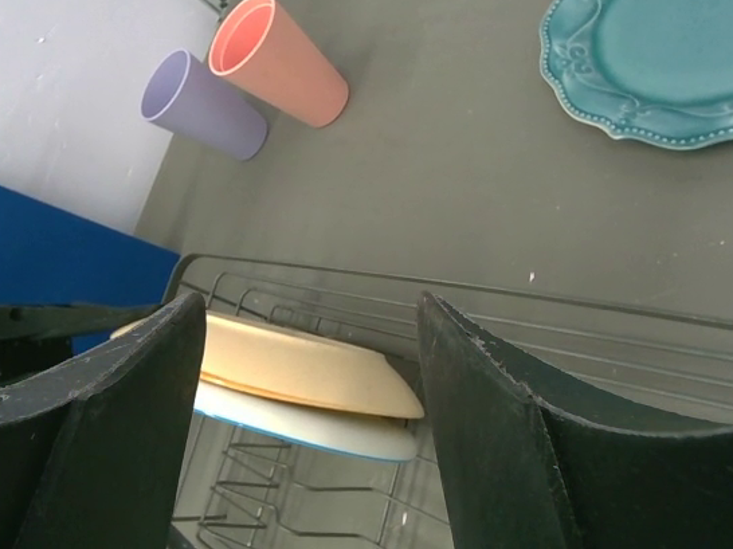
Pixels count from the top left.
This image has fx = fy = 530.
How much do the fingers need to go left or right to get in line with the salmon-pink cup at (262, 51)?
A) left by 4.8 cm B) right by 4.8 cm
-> A)
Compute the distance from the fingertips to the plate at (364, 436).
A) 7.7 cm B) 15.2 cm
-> B)
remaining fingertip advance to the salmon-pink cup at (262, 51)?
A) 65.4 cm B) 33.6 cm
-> B)
